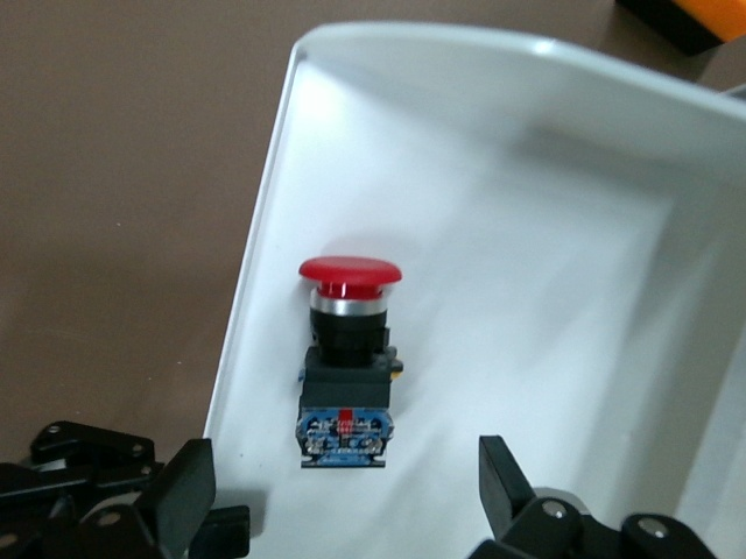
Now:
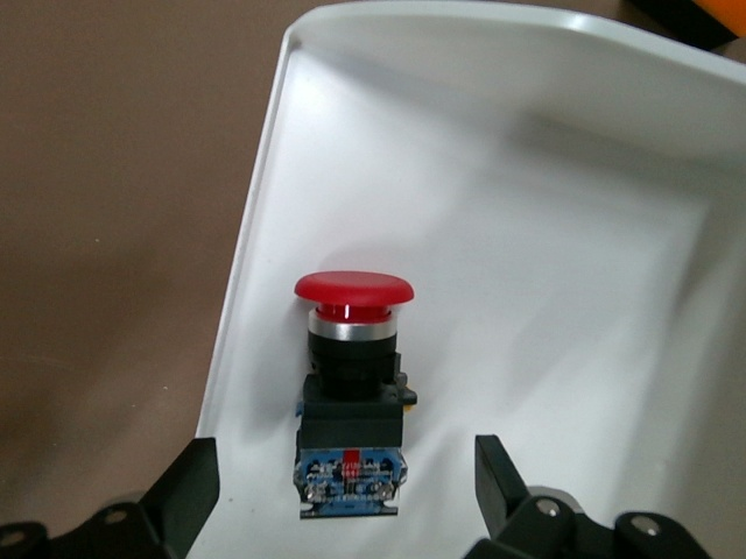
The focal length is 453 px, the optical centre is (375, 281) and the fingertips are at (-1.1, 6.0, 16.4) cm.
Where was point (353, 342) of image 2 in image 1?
[348, 317]
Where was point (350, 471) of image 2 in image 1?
[344, 427]
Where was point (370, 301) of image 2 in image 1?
[363, 280]
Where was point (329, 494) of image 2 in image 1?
[326, 447]
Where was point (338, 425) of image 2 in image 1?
[335, 388]
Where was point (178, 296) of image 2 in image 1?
[194, 276]
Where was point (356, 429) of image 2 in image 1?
[350, 392]
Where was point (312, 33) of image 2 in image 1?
[319, 47]
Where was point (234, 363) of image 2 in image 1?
[246, 335]
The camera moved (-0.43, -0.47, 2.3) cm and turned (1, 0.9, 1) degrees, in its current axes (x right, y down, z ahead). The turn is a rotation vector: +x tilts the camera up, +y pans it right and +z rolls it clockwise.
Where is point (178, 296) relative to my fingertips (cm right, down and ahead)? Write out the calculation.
In image 1: (194, 276)
Lens distortion: small
With the camera's turn undone = (194, 276) rotated by (-1, -0.9, -1) degrees = (186, 287)
Disparity in y = 287 − 296 = -9 px, too small to triangulate
Estimated depth ≈ 30.7 cm
Right of the camera = (x − centre x) × depth ÷ focal length = (178 − 375) × 30.7 ÷ 453 = -13.4 cm
Down from the camera = (y − centre y) × depth ÷ focal length = (296 − 281) × 30.7 ÷ 453 = 1.0 cm
Offset = (right, down, depth) − fingertips = (-13.4, 1.0, 30.7) − (-1.1, 6.0, 16.4) = (-12.3, -5.0, 14.3) cm
Is that point where the fingertips would close? no
